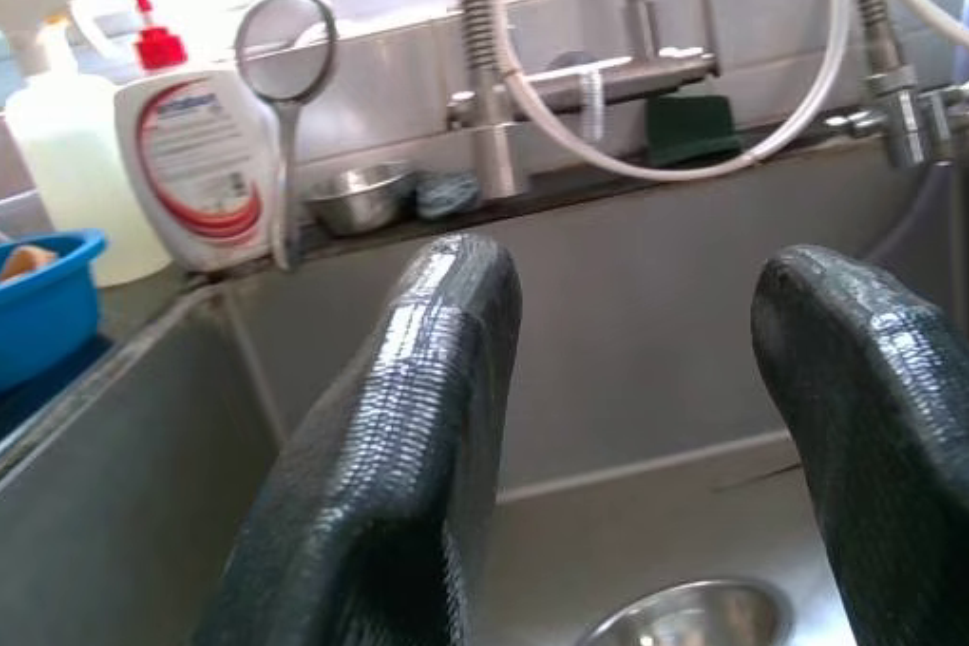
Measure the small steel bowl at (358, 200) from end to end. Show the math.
Actual size ≈ 7.0 cm
Edge pixels: (314, 215), (415, 182)
Size in the image = √((415 − 314)² + (215 − 182)²) = 106 px
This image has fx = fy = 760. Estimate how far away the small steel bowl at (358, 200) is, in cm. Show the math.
Depth = focal length × actual size ÷ size in the image = 760 × 7.0 ÷ 106 = 50.2 cm
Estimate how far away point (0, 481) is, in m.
0.30
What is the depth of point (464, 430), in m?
0.07
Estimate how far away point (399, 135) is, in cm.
54.2
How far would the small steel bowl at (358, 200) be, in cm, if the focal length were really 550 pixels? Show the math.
Depth = focal length × actual size ÷ size in the image = 550 × 7.0 ÷ 106 = 36.3 cm
